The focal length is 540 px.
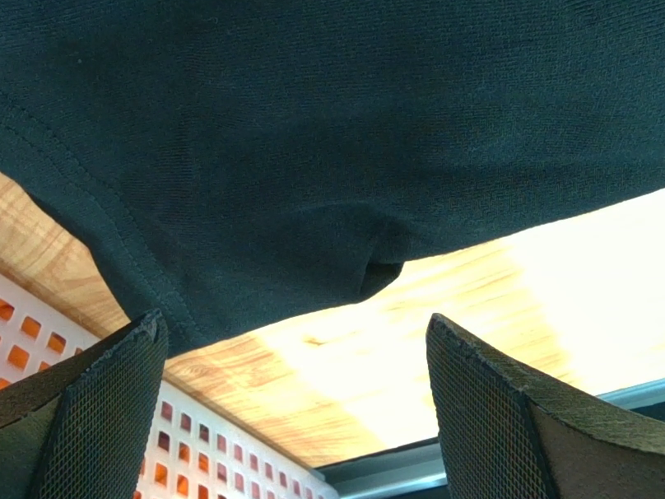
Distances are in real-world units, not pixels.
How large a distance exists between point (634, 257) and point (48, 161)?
0.169m

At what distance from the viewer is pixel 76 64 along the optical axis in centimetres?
10.7

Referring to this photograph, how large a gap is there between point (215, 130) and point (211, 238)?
0.034 meters

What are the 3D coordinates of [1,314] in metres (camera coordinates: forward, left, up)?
(0.166, 0.108, -0.021)

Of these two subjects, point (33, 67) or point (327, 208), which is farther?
point (327, 208)

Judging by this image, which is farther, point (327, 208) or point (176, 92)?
point (327, 208)

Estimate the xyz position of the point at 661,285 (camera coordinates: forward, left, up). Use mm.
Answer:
(174, -103, -11)

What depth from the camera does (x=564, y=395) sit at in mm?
92

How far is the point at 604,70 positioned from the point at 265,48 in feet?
0.213

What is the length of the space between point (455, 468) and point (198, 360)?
0.126 metres

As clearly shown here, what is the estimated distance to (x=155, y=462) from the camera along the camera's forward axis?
0.185 meters

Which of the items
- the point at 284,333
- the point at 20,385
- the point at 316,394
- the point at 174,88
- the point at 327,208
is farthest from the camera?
the point at 316,394

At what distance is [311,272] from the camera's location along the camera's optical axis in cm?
15.5

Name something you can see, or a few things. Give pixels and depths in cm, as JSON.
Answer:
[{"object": "black cloth", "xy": [357, 103], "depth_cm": 11.5}]

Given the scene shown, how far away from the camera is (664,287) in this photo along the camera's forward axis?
17.5 centimetres

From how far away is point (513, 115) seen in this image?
11.5cm

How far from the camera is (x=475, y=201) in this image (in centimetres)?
13.8

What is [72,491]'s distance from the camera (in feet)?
0.279
